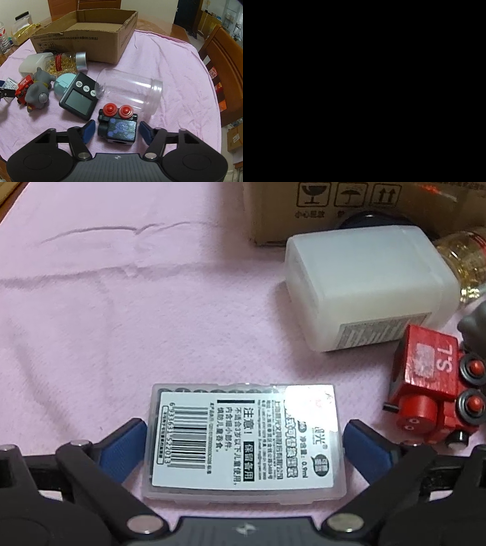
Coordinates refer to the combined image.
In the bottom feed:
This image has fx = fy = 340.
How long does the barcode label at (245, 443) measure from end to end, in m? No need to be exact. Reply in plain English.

Looks like 0.08 meters.

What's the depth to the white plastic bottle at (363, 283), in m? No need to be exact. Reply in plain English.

The white plastic bottle at (363, 283) sits about 0.16 meters away.

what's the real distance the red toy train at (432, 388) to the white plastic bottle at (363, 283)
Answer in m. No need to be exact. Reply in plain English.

About 0.06 meters.

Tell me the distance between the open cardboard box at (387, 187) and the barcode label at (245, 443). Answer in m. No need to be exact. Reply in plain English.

Around 0.17 meters, point to point.

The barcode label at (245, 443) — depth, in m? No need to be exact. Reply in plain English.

Estimated at 0.15 meters.

